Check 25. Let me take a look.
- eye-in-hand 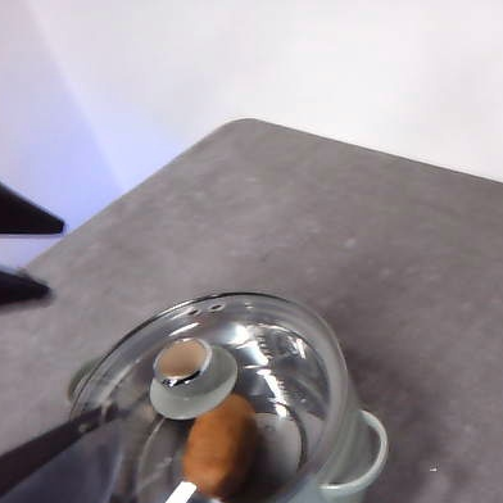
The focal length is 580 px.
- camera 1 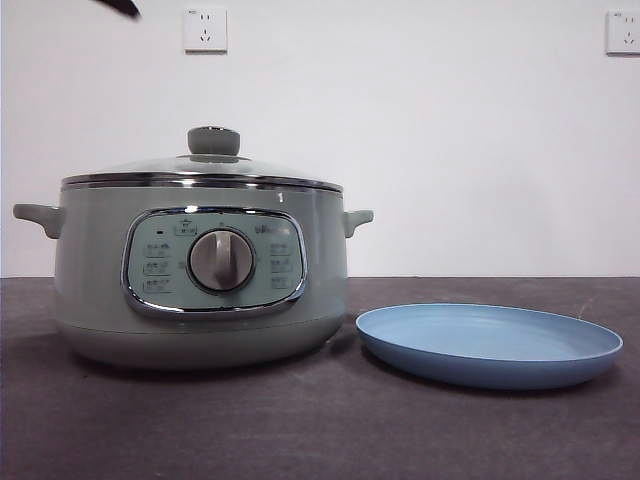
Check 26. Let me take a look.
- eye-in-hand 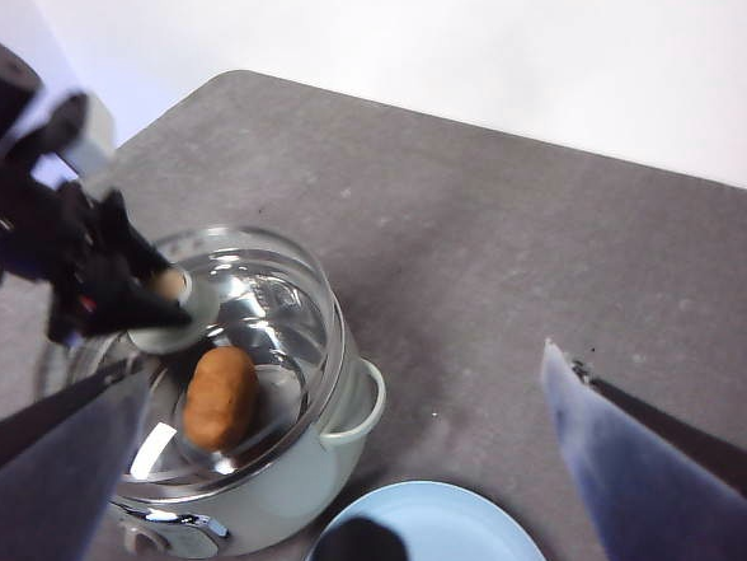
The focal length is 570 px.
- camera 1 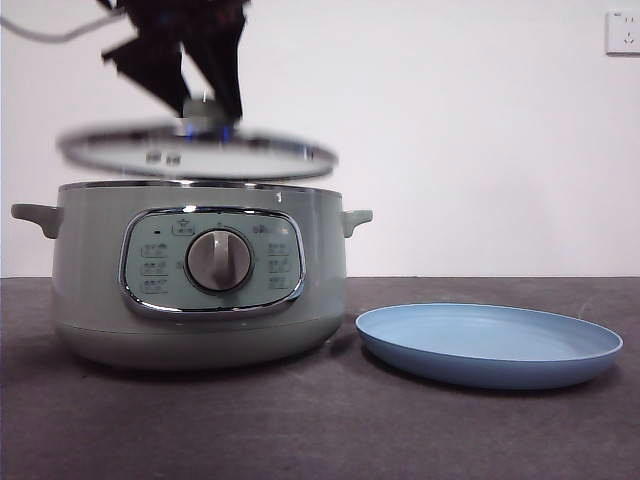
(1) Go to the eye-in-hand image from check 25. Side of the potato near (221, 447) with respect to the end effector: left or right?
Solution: left
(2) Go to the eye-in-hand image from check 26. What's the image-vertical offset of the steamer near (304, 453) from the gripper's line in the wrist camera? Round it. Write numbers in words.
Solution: twenty-one centimetres down
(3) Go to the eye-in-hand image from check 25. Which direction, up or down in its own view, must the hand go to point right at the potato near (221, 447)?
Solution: down
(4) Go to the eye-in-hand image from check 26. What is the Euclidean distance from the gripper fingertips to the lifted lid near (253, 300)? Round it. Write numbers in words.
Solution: forty-two centimetres
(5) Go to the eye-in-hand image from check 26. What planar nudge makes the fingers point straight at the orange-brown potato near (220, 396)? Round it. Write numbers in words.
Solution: eleven centimetres left and twenty-one centimetres down
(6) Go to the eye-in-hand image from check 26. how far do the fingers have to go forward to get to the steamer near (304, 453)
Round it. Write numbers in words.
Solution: twenty-two centimetres
